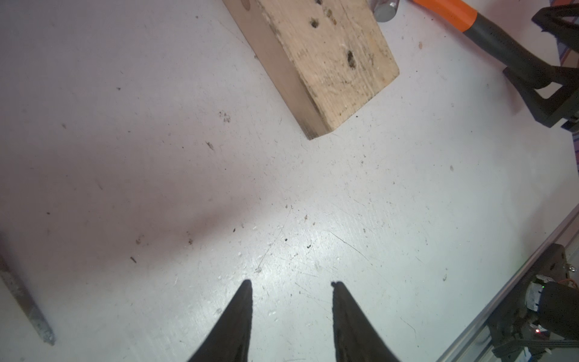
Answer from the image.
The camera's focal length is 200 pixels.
Need to know: does aligning with the wooden block near column 318, row 44 require a leftward move of the jaws? Reply YES or NO.
NO
wrist view, fingers at the wooden block near column 318, row 44, up or down?
up
Forward distance along the gripper's pointing direction, fingertips to the wooden block near column 318, row 44? (in centimeters) A rough figure will do. Leave out the unit.
10
